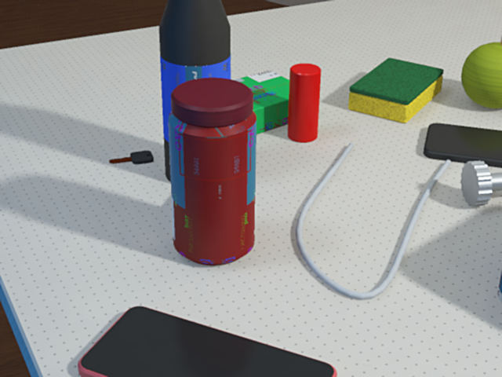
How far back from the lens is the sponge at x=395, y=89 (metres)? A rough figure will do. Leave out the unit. 0.88
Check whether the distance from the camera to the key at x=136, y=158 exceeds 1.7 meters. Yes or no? No
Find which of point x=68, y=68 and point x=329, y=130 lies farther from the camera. point x=68, y=68
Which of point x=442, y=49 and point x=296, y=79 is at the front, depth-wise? point x=296, y=79
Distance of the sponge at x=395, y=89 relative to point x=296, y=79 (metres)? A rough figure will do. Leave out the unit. 0.13
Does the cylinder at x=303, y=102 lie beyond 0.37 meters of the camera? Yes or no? Yes
